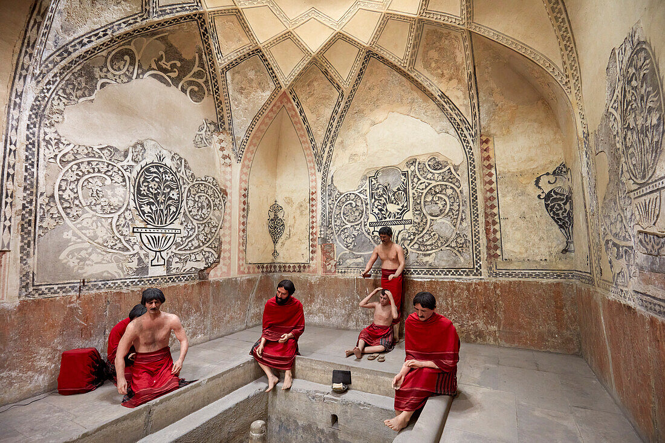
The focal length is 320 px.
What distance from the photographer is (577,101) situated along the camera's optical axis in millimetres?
3410

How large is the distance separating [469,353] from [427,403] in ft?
5.63

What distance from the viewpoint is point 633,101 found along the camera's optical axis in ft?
6.88

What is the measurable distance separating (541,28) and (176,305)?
18.7ft

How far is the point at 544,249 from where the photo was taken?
4.32 m

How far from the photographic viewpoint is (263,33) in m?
4.91

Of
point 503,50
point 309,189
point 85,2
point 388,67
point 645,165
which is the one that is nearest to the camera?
point 645,165

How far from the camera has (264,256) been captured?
6152 mm

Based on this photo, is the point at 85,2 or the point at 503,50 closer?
the point at 85,2

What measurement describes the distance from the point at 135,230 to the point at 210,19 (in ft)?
10.0

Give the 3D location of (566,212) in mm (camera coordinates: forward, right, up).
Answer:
(4219, 3057, 118)

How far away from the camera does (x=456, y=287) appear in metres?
4.71

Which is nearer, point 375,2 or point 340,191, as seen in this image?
point 375,2

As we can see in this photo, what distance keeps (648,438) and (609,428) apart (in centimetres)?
27

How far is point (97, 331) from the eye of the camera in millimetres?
3605

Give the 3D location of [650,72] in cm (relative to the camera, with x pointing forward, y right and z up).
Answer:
(188, 185, 87)

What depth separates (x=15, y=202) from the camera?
3.12 m

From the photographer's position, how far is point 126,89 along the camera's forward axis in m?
4.07

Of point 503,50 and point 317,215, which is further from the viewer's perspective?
point 317,215

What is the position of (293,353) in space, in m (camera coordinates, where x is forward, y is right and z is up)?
(3.81, -0.46, -1.55)

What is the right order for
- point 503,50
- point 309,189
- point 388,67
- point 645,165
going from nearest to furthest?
point 645,165, point 503,50, point 388,67, point 309,189

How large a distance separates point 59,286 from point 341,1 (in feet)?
16.7

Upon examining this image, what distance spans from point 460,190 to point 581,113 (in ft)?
5.86
